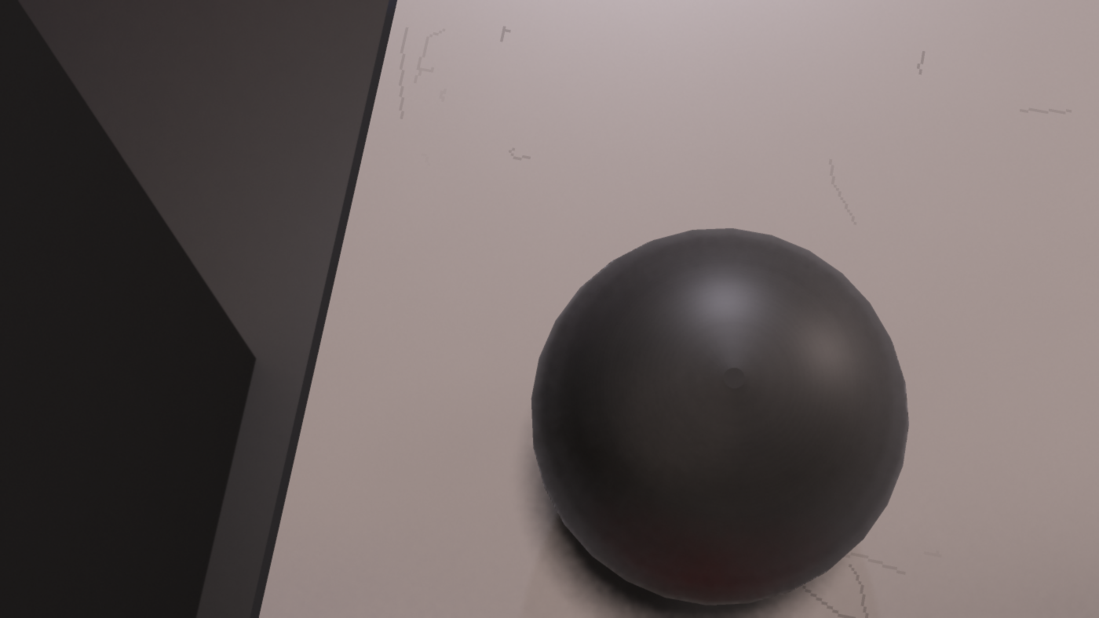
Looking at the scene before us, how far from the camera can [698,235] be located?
0.359 meters

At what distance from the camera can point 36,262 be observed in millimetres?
839

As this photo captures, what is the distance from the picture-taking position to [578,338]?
352 mm

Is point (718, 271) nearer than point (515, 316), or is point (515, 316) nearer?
point (718, 271)

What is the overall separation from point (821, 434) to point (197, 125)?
1109 millimetres

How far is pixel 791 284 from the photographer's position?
0.347 m

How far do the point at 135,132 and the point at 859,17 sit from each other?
3.407ft

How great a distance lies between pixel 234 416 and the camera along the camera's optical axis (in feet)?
4.348

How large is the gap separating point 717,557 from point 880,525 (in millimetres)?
65

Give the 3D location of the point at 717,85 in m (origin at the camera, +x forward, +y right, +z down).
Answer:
(0.418, 0.034, -0.045)

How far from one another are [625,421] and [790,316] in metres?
0.032

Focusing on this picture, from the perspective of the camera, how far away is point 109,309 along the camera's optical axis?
967 mm

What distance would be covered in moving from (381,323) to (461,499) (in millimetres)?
38

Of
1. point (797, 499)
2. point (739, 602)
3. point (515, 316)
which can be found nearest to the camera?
point (797, 499)

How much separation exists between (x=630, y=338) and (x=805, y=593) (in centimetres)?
7.9

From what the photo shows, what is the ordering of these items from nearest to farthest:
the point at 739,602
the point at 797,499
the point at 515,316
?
1. the point at 797,499
2. the point at 739,602
3. the point at 515,316

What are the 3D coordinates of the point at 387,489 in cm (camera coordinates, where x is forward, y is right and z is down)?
(39.9, -3.1, 3.5)

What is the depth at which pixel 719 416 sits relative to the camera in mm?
335

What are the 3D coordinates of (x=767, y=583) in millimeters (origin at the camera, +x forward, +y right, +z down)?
(351, 37, 46)

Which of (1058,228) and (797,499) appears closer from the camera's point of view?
(797,499)

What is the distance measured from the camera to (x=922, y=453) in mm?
401

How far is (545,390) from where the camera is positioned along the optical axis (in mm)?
357

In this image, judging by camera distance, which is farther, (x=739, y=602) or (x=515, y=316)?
(x=515, y=316)
